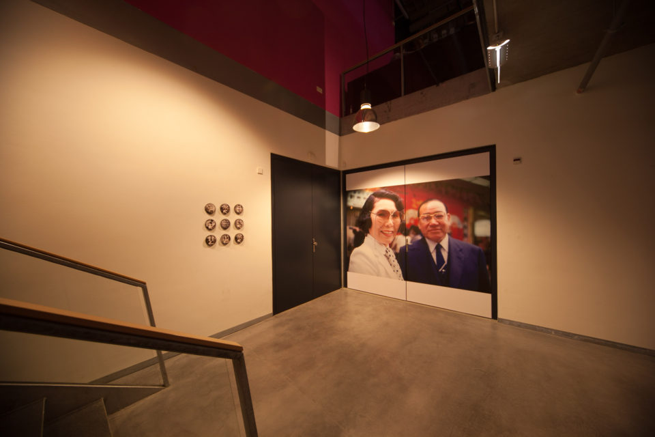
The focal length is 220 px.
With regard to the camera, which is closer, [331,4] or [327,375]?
[327,375]

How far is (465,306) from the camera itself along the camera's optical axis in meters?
3.57

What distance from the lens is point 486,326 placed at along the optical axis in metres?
3.18

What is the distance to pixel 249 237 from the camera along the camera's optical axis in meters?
3.32

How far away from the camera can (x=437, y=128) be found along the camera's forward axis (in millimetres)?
3801

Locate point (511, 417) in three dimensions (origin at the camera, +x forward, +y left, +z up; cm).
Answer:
(175, -146, -158)

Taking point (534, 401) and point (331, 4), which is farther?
point (331, 4)

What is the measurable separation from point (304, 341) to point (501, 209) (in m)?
3.38

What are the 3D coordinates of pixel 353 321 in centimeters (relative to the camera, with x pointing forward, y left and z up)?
(337, -39, -157)

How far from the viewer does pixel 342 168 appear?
16.4 feet

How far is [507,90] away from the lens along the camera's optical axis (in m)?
3.26

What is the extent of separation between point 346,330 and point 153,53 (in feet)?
13.5

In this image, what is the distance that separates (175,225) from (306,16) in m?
4.12

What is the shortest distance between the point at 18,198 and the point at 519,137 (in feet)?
18.1

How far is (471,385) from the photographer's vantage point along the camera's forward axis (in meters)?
2.08

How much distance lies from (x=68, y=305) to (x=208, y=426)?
5.21 ft

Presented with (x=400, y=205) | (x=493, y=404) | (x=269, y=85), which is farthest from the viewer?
(x=400, y=205)

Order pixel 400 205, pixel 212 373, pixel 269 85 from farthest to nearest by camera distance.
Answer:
pixel 400 205
pixel 269 85
pixel 212 373

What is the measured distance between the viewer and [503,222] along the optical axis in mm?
3271

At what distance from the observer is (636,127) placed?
255cm

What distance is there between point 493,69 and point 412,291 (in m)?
3.58

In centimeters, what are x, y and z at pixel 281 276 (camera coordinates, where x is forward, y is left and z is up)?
(374, 78, -97)
